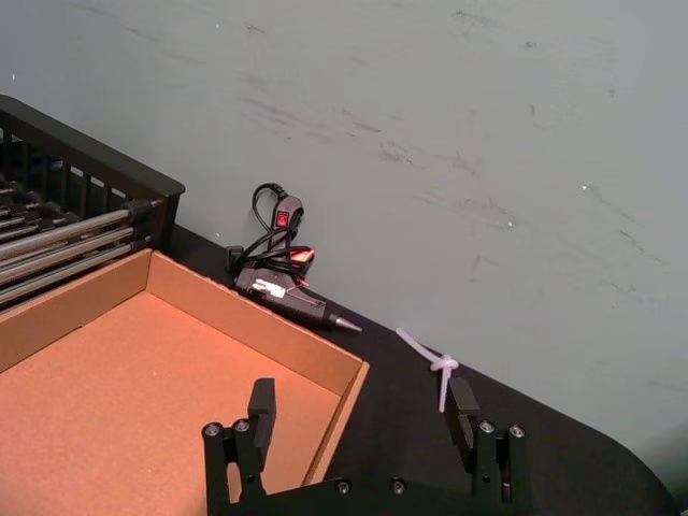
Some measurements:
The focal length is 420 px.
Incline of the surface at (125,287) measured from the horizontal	90 degrees
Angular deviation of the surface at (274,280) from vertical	44 degrees
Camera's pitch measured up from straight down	64 degrees
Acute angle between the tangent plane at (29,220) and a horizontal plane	9 degrees
